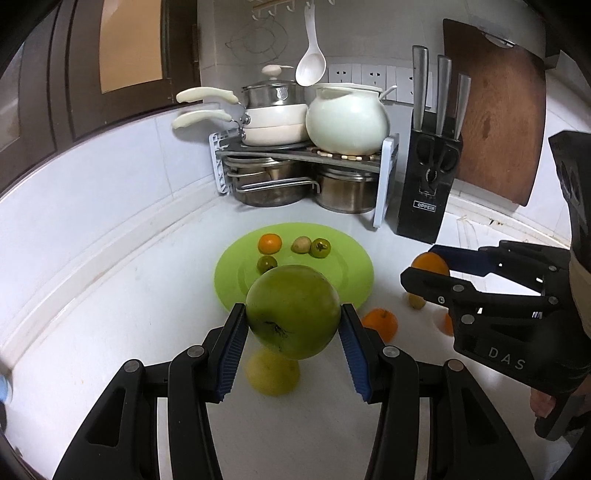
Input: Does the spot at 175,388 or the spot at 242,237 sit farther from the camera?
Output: Of the spot at 175,388 and the spot at 242,237, the more remote from the camera is the spot at 242,237.
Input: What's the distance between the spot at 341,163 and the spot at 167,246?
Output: From the spot at 341,163 to the spot at 167,246 it is 35.6 cm.
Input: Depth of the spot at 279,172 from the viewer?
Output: The scene depth at the spot at 279,172 is 44.4 cm.
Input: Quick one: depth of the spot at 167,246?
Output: The depth of the spot at 167,246 is 39.8 cm.
